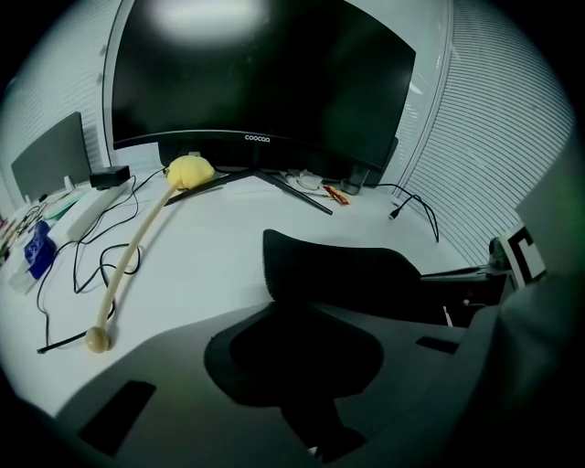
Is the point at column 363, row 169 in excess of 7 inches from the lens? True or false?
True
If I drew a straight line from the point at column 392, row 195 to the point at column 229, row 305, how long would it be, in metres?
0.889 metres
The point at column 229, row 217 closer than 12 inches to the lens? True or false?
True
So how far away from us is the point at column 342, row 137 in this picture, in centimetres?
23.4 centimetres
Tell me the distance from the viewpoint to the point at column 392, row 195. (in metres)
0.663 metres
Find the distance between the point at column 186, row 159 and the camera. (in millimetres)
207 millimetres
